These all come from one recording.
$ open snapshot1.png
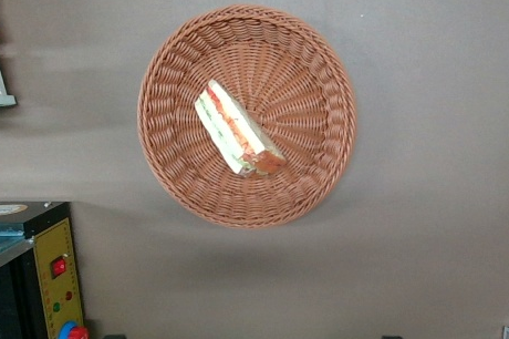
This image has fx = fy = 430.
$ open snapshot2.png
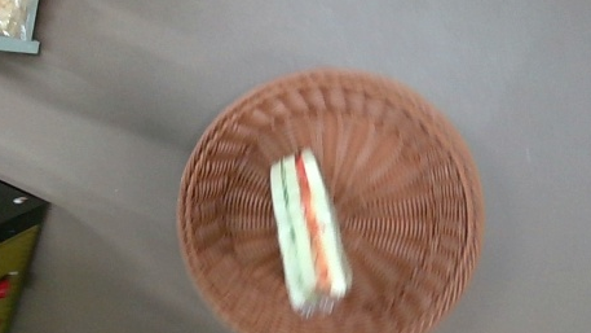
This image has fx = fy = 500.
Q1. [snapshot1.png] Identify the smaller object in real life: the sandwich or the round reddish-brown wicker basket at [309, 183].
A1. sandwich

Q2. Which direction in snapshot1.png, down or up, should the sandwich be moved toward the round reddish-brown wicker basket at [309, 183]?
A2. down

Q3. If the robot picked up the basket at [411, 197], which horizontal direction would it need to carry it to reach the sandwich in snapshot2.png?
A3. left

